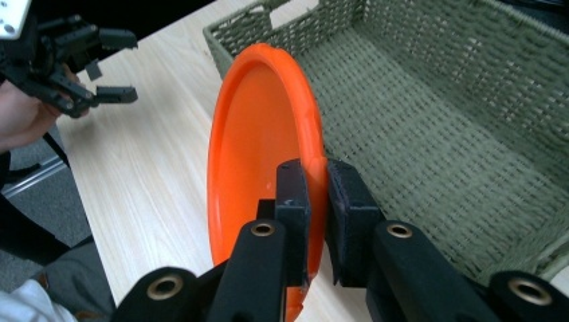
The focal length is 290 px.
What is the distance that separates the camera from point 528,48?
30.0 cm

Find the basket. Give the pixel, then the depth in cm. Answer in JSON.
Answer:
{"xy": [430, 126], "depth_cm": 37.6}

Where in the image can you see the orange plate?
(259,134)

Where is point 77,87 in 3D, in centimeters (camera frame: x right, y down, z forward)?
(-23.3, -8.2, 32.5)

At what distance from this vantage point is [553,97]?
0.305 metres

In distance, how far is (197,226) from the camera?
0.358 metres

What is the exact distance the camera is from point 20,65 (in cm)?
31.0

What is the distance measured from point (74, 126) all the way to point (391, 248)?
21.33 inches

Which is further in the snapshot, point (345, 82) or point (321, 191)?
point (345, 82)

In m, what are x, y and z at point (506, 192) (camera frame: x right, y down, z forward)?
(0.250, 0.036, 0.326)

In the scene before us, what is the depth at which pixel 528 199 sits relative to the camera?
12.60 inches

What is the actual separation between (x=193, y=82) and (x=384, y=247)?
0.465m

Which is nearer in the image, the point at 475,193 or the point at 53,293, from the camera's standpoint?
the point at 475,193

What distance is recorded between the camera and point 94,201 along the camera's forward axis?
393 millimetres

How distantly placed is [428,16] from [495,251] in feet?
0.957

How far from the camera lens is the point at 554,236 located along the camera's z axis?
0.253 m

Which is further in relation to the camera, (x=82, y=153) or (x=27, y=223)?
(x=27, y=223)

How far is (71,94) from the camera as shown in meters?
0.326

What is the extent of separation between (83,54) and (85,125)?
0.450 feet
